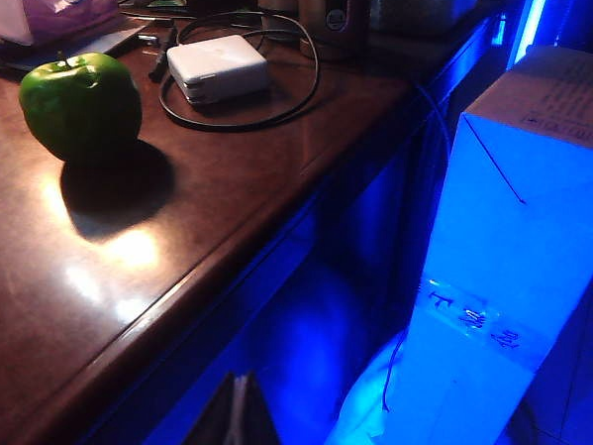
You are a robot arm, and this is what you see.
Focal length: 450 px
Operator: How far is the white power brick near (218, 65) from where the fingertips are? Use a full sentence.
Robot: The white power brick near (218, 65) is located 35.6 cm from the end effector's fingertips.
